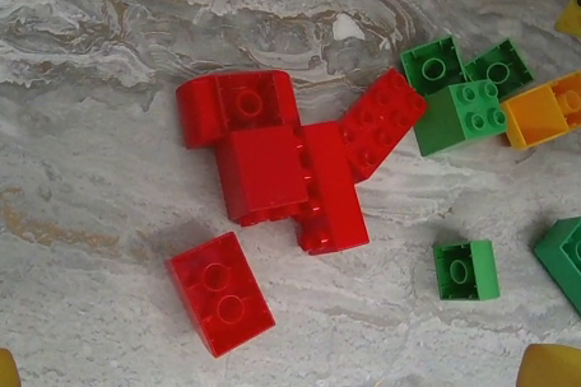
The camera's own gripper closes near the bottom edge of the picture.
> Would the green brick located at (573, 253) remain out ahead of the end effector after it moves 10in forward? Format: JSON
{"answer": false}
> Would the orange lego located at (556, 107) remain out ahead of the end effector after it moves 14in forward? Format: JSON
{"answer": false}
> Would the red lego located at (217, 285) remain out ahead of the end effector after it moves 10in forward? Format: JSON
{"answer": false}
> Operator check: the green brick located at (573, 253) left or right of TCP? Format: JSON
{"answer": "right"}
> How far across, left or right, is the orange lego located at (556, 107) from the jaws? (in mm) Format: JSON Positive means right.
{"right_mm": 171}
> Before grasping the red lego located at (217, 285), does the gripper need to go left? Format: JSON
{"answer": true}
